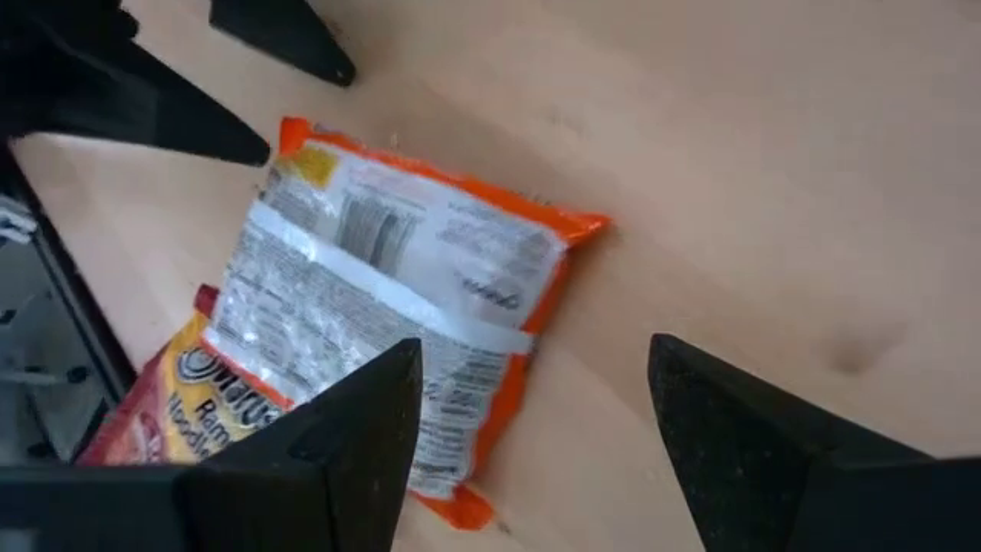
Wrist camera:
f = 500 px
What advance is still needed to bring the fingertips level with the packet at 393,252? Approximately 6.5 centimetres
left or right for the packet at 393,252 Left
